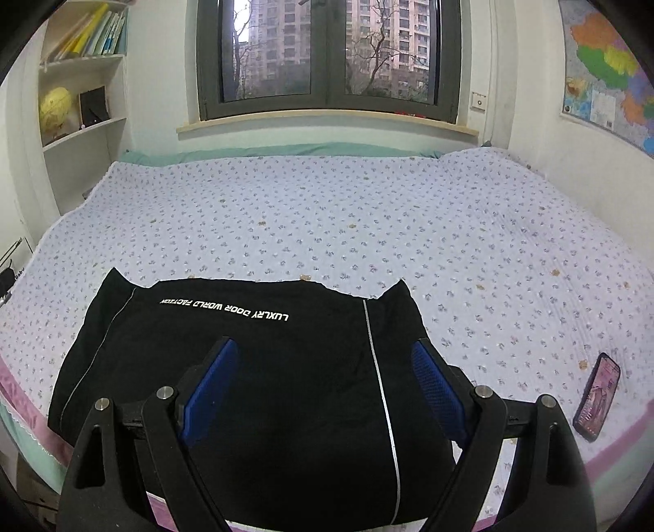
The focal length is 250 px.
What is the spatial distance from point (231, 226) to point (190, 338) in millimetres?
305

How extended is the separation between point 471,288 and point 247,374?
1.182 feet

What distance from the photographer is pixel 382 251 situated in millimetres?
451

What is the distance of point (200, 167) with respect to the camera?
80.0cm

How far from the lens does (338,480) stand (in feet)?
0.534

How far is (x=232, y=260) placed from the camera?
1.417 ft

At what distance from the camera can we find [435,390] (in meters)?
0.081

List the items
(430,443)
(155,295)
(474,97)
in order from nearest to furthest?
1. (430,443)
2. (155,295)
3. (474,97)

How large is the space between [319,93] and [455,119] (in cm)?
64.3

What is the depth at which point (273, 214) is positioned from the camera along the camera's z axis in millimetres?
563

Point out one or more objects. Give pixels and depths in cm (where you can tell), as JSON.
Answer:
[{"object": "bed", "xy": [368, 213], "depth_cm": 56.6}, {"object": "wall map", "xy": [609, 70]}, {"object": "phone", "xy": [597, 397]}]

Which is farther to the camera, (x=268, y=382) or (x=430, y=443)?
(x=268, y=382)

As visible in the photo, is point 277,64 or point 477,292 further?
point 277,64

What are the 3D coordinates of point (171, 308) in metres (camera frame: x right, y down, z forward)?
(-0.232, 0.056, 0.324)

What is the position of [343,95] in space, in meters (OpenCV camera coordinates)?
(0.083, -0.772, 0.901)

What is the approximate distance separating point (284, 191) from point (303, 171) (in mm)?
149

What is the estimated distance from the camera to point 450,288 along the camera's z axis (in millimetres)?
372

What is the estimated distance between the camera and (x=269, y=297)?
34.0 cm
